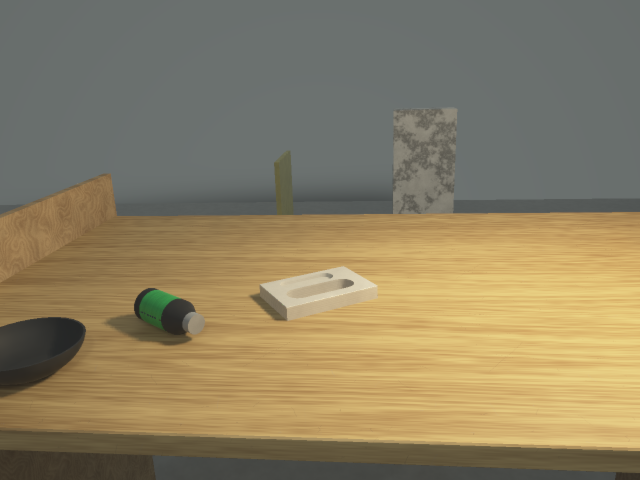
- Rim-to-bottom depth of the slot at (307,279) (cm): 0.8
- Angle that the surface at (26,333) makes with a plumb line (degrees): 34
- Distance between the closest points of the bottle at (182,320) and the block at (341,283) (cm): 12.5
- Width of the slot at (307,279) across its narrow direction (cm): 3.3
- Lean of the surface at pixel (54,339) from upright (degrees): 47
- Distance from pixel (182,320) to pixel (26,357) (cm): 21.5
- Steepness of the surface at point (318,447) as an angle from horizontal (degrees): 90
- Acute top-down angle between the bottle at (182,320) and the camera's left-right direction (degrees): 40
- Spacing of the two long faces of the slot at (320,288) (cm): 4.1
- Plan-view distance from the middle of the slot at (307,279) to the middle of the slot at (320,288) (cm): 4.6
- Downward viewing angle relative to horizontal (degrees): 17
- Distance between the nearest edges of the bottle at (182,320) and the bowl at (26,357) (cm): 8.7
